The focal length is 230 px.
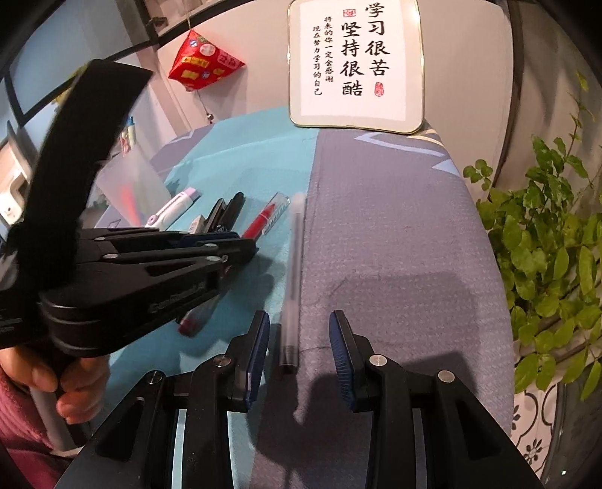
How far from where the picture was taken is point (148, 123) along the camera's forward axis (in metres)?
0.61

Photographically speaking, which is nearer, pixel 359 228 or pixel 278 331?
pixel 278 331

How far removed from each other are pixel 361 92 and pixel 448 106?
17.87 inches

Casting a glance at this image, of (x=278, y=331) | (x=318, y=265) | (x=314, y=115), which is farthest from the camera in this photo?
(x=314, y=115)

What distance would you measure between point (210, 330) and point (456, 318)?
157 millimetres

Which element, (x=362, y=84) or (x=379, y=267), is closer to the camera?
(x=379, y=267)

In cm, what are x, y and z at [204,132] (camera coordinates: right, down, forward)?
(-20.8, -27.5, 42.9)

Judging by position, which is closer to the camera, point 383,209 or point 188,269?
point 188,269

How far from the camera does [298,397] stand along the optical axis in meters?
0.11

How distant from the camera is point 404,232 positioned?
157mm

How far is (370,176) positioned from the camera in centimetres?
20.2

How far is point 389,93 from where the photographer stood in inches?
8.61

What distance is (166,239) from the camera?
0.458 ft

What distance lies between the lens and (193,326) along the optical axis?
147 millimetres

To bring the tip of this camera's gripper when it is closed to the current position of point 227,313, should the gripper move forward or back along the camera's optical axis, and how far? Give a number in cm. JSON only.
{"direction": "forward", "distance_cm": 2.1}

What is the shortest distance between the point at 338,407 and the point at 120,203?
29.7 cm

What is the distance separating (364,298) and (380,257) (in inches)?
1.29

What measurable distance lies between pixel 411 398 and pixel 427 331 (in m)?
0.06

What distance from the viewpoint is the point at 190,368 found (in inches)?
5.11

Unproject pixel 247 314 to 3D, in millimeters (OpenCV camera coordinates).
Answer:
(-34, 38, 147)

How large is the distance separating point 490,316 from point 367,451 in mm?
105

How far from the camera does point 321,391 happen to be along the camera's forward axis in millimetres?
108

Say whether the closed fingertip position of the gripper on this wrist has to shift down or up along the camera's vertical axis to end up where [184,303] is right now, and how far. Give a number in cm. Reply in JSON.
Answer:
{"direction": "up", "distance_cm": 1.7}

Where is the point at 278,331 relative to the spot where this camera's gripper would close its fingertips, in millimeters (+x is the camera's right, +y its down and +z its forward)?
(-14, 9, 5)

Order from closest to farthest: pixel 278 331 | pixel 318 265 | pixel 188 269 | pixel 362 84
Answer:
pixel 188 269
pixel 278 331
pixel 318 265
pixel 362 84

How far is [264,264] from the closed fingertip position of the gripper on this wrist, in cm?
5.7

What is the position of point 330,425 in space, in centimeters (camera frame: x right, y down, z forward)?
(1.6, 8.6, 9.5)
